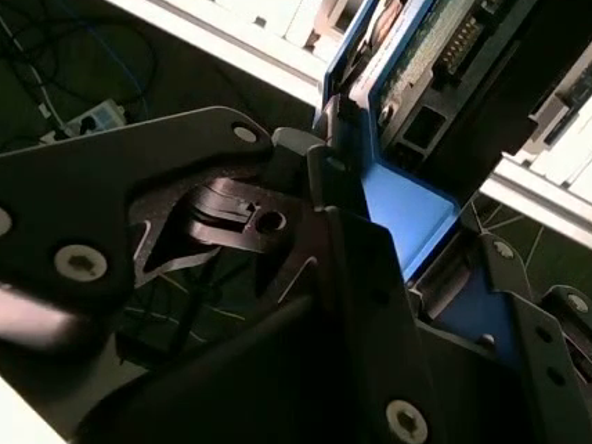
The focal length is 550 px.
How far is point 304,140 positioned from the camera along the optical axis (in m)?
0.13

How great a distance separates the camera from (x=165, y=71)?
4.283 feet

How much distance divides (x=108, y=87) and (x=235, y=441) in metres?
1.40

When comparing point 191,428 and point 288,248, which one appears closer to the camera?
point 191,428

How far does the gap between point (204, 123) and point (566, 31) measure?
0.08m

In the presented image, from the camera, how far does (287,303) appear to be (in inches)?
3.41

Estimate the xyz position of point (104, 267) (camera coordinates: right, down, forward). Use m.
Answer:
(-0.024, 0.006, 0.073)

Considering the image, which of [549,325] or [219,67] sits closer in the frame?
[549,325]

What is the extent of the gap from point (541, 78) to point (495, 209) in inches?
54.33

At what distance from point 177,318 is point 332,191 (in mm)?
1632

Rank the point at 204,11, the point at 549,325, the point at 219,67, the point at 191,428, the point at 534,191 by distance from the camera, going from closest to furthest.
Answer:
the point at 191,428 < the point at 549,325 < the point at 204,11 < the point at 534,191 < the point at 219,67

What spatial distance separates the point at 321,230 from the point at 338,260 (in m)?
0.01

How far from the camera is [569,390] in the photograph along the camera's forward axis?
0.08 metres

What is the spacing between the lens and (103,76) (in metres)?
1.33

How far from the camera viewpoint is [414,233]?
0.429 feet

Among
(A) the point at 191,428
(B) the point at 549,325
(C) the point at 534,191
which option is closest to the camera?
(A) the point at 191,428

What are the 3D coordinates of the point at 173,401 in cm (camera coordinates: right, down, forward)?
(-1.4, 2.1, 6.5)

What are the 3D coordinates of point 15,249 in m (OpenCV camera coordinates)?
(-0.034, 0.003, 0.069)

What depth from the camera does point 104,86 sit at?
1.34 metres

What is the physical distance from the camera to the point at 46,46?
4.285 feet

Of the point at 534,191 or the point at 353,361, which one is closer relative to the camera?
the point at 353,361

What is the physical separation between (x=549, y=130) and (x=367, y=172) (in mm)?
315

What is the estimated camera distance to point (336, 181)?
11.1 centimetres
